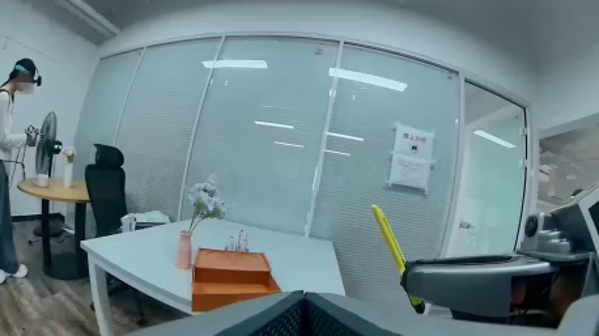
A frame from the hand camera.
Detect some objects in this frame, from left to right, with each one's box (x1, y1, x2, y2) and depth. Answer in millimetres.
- pink vase: [175, 231, 191, 269]; 606 mm
- white flower bouquet: [188, 176, 226, 234]; 610 mm
- orange box: [192, 248, 281, 312]; 568 mm
- white paper sign: [388, 154, 430, 191]; 1459 mm
- white paper sign: [394, 124, 434, 162]; 1459 mm

